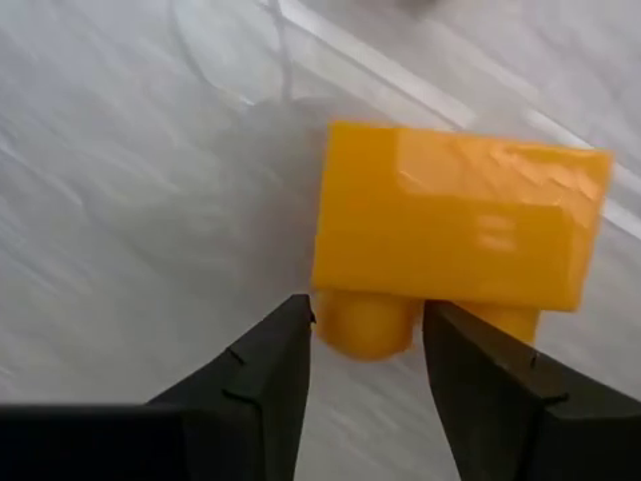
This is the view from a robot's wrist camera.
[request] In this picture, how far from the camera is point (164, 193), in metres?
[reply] 0.131 metres
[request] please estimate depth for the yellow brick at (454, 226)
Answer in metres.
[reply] 0.094 metres
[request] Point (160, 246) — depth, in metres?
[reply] 0.134 metres
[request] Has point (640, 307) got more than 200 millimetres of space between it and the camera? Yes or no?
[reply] No
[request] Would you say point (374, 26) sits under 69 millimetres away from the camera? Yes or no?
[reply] No
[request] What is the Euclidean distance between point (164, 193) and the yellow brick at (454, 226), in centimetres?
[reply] 8.5 centimetres
